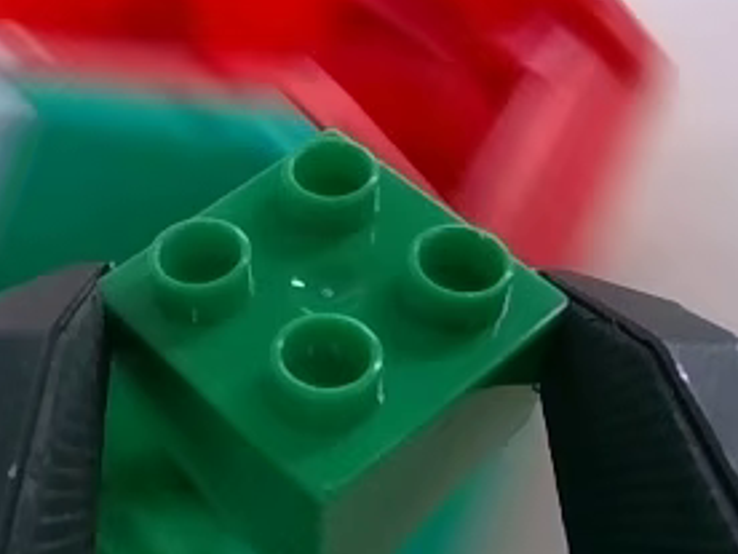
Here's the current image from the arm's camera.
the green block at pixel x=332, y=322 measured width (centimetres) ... 3.5
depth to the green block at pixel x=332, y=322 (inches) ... 3.5
